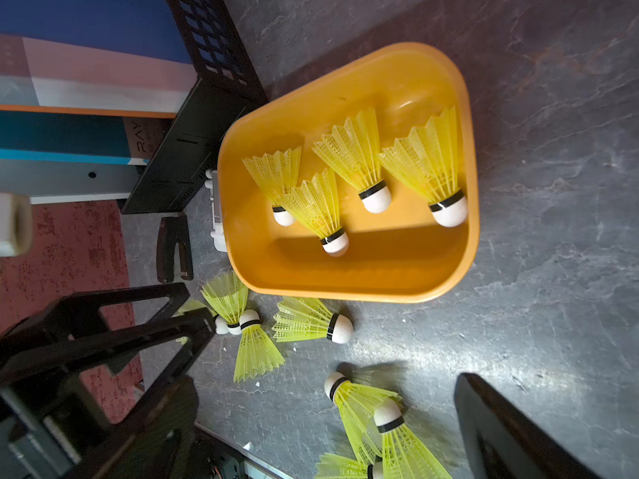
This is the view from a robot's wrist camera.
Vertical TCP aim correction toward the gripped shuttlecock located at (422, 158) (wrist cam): up
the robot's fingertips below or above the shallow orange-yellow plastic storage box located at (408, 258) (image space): below
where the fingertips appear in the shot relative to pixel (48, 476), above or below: above
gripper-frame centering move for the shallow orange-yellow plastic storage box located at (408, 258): right by 3.0 inches / down by 1.6 inches
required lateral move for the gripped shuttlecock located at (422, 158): right
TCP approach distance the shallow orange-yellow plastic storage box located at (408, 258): 6.1 inches
